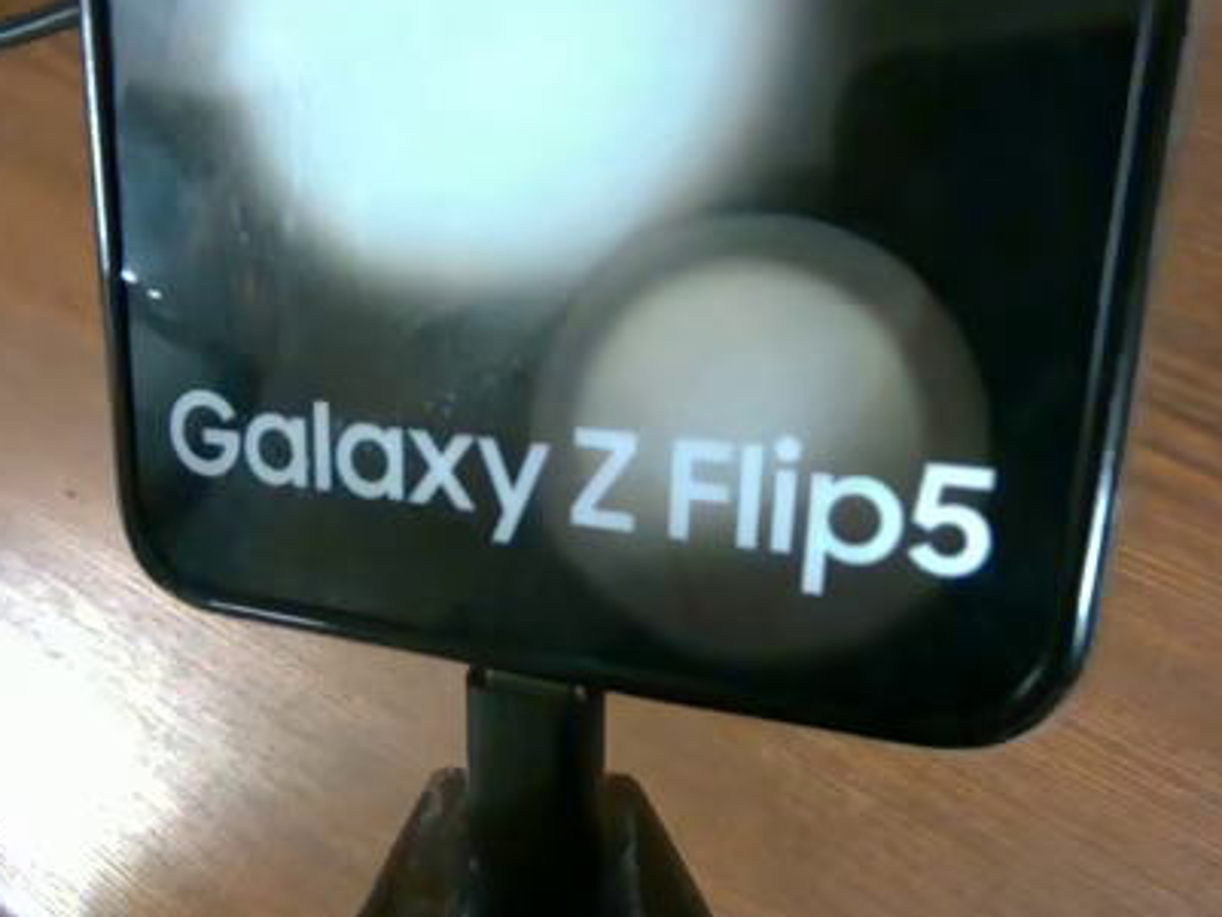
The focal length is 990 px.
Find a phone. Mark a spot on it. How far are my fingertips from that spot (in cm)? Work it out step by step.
Where the fingertips would meet: at (556, 824), depth ≈ 9.5 cm
Phone: at (632, 208), depth ≈ 5.8 cm
Forward = object depth - fingertip depth = 5.8 - 9.5 = -3.7 cm
Right of the fingertips ≈ 0.5 cm
Down from the fingertips ≈ -5.0 cm
Distance = √(forward² + right² + down²) = √((-3.7)² + 0.5² + (-5.0)²) = 6.2 cm
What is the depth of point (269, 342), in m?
0.067
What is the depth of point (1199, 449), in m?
0.271
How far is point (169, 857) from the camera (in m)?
0.343
